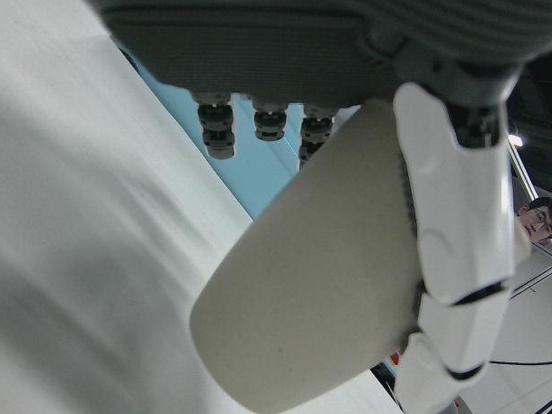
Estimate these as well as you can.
Query: Give me the depth of the spot at (x=114, y=346). (Unit: centimeters)
Result: 15.2 centimeters
Query: How far away does the spot at (x=467, y=259) sit from the point where this was shot in centimeters?
Result: 7.6 centimeters
Query: How much farther off is the spot at (x=203, y=394) than the spot at (x=432, y=210) in centimeters?
Result: 10.5 centimeters
Query: How far is the spot at (x=433, y=209) from me, looking through this camera in centimeters?
Result: 7.9 centimeters
Query: Estimate the camera's range to the spot at (x=449, y=93). (Unit: centimeters)
Result: 6.9 centimeters
Query: Checking: how far is the spot at (x=83, y=96) from my camera right now in centimeters?
Result: 26.8 centimeters
